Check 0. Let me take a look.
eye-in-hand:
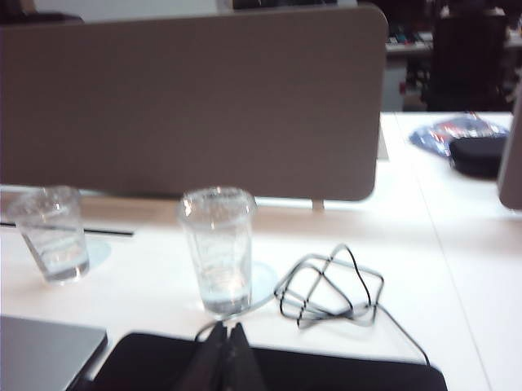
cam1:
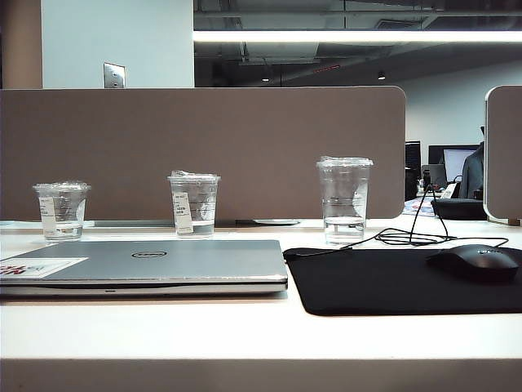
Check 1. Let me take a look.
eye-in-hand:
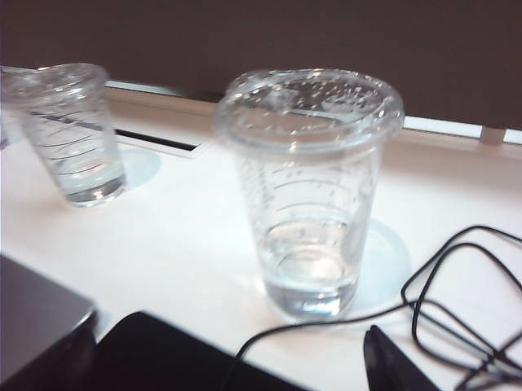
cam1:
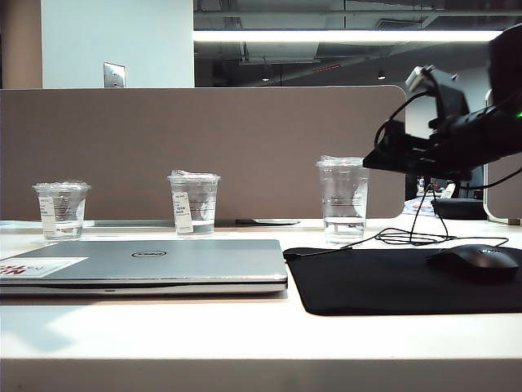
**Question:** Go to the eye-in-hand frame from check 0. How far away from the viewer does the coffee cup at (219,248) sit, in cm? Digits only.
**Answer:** 41.9

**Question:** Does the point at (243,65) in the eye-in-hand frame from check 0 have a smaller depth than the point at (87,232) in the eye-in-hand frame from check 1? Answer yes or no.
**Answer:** No.

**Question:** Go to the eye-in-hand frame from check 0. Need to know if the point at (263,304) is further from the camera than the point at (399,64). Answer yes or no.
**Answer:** No.

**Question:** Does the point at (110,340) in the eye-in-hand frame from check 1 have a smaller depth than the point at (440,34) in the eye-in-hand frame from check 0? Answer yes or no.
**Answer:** Yes.

